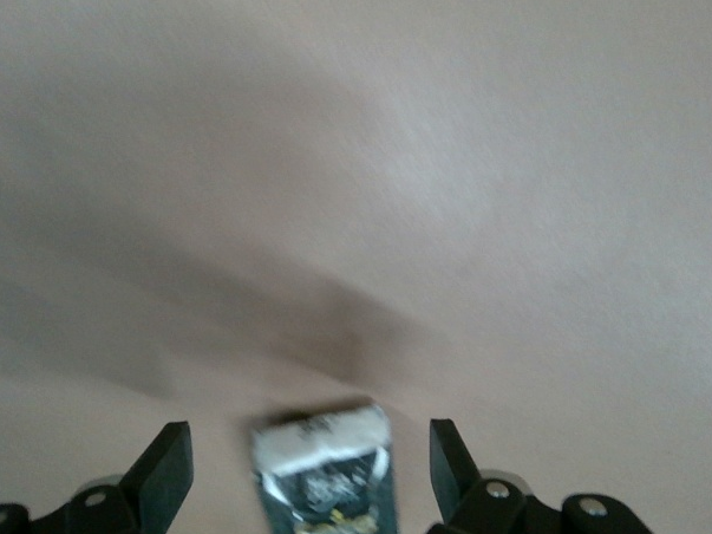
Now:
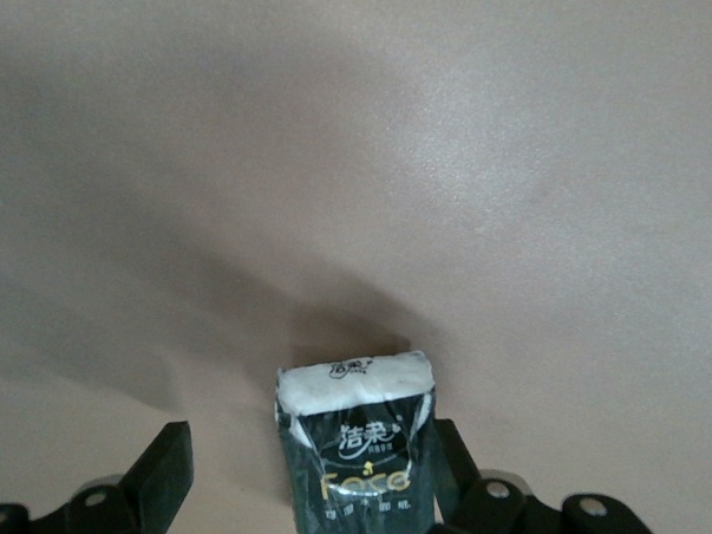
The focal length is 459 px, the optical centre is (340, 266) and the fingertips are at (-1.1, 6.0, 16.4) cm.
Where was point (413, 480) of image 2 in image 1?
[380, 524]
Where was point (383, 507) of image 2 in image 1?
out of view
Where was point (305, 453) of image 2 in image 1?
[279, 507]
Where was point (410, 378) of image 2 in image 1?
[368, 434]
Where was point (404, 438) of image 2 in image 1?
[366, 489]
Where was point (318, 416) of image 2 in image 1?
[289, 475]
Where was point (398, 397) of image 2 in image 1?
[358, 453]
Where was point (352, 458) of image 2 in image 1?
[322, 509]
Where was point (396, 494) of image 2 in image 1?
out of view
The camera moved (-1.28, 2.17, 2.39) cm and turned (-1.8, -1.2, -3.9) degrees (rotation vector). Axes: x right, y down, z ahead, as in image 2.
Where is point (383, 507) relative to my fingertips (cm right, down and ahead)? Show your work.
Match in image 1: out of view, so can't triangulate
Depth by eye ~ 15.1 cm
Right of the camera = (x - centre x) * depth / focal length = (383 - 340) * 15.1 / 459 = 1.4 cm
Down from the camera = (y - centre y) * depth / focal length = (507 - 266) * 15.1 / 459 = 7.9 cm
Offset = (right, down, depth) - fingertips = (1.4, 7.9, 15.1) - (-1.1, 6.0, 16.4) = (2.5, 1.9, -1.3) cm
Between the fingers? no
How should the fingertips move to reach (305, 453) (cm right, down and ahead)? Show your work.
Match in image 1: (279, 507)
Lens distortion: small
Corrected for the turn = (279, 507) rotated by (1.8, 1.2, 3.9) degrees = (274, 484)
Parallax in x = 274 - 305 = -31 px
Pixels from centre = 274 - 340 = -66 px
Depth = (focal length * move right - pixels from centre * move ahead) / parallax = (459 * (-1.28) - (-66) * 2.39) / (-31) = (-587.52 - (-157.74)) / (-31) = -429.78 / (-31) = 13.9 cm
Right of the camera = (x - centre x) * depth / focal length = (305 - 340) * 13.9 / 459 = -1.1 cm
Down from the camera = (y - centre y) * depth / focal length = (453 - 266) * 13.9 / 459 = 5.7 cm
Offset = (right, down, depth) - fingertips = (-1.1, 5.7, 13.9) - (-1.1, 6.0, 16.4) = (0.0, -0.3, -2.5) cm
Between the fingers? yes
